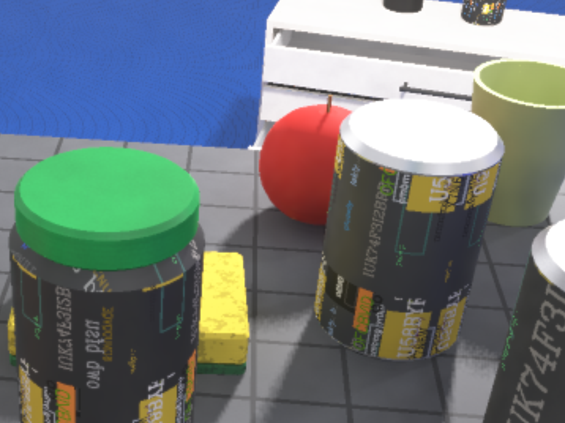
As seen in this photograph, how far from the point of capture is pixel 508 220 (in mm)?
630

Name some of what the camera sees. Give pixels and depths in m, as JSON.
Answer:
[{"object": "jar", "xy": [106, 336], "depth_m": 0.332}, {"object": "cup", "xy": [532, 131], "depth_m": 0.592}]

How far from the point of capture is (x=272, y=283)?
55.5cm

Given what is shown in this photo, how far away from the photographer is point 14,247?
0.338m

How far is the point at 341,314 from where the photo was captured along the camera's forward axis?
0.500m

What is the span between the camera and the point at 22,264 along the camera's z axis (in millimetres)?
331

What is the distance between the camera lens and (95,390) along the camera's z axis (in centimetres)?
34.3

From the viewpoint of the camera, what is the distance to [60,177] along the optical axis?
34.4 cm

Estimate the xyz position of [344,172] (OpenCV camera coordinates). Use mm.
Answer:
(28, -17, 473)

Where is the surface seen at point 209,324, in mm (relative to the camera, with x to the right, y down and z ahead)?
(-34, 53, 476)

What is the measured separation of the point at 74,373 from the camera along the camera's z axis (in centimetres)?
34.0
